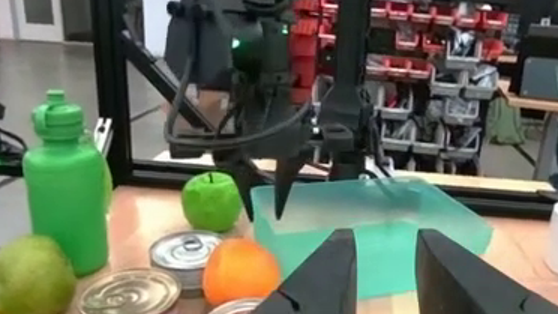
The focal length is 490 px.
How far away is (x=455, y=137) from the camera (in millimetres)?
2310

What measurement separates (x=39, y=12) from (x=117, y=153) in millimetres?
5293

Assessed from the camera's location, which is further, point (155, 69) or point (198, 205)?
point (155, 69)

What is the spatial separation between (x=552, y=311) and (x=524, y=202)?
2.513 ft

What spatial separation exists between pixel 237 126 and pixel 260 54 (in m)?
0.072

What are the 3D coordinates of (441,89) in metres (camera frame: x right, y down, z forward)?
(0.756, -0.313, 2.188)

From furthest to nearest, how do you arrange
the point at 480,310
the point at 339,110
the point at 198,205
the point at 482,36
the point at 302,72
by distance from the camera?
the point at 302,72
the point at 482,36
the point at 339,110
the point at 198,205
the point at 480,310

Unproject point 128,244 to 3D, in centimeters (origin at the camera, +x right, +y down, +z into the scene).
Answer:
(-18.5, 10.9, 62.9)

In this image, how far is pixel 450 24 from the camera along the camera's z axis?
2.124 meters

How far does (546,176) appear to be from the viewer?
2528 millimetres

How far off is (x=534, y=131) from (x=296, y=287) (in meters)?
3.754

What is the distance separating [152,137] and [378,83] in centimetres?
200.4

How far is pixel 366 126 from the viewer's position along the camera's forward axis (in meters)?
0.715

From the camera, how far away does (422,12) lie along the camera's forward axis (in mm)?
2149

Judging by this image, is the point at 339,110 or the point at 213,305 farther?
the point at 339,110

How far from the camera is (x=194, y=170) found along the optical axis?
82.6cm

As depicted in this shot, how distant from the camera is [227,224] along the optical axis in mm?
645

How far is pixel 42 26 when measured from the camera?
5397mm

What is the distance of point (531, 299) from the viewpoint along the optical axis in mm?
67

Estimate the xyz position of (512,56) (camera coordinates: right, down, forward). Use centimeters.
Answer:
(113.0, -48.8, 224.7)

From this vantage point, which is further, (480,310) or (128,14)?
(128,14)

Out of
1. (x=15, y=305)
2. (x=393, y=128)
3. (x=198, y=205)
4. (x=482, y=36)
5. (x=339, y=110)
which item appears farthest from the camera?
(x=393, y=128)

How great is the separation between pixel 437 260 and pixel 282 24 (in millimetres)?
399
